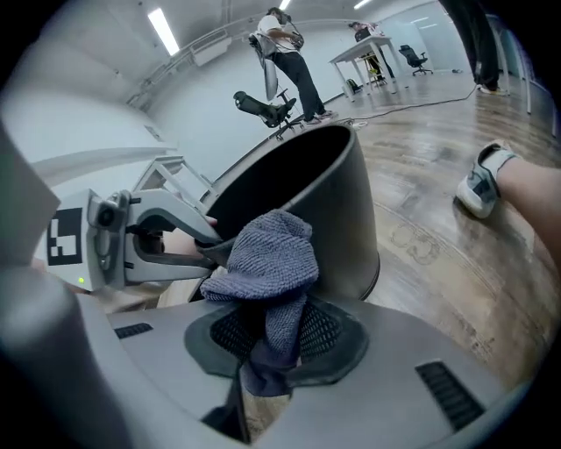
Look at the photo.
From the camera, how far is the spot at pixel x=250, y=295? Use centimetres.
6.7
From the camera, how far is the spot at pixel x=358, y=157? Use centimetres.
8.5
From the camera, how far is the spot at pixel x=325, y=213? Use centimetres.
8.1
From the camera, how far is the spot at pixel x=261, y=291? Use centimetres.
6.7
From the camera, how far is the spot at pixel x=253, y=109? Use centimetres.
161.6
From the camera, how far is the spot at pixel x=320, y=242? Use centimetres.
9.0
